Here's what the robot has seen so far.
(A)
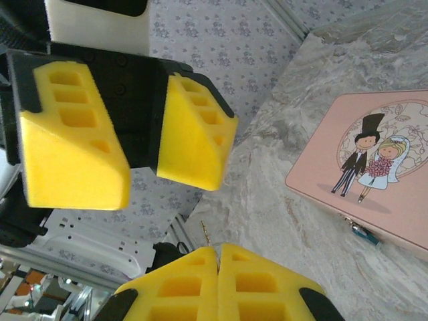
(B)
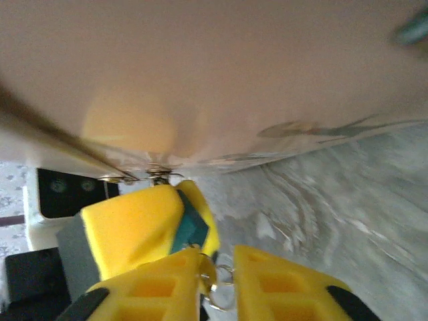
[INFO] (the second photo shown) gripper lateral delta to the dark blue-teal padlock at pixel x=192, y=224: Left by 0.009 metres.
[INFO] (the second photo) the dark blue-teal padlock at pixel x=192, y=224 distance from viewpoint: 0.098 metres.
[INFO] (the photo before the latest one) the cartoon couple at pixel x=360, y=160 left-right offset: Right by 0.183 metres.
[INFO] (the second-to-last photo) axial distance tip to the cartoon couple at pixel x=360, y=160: 0.226 metres.
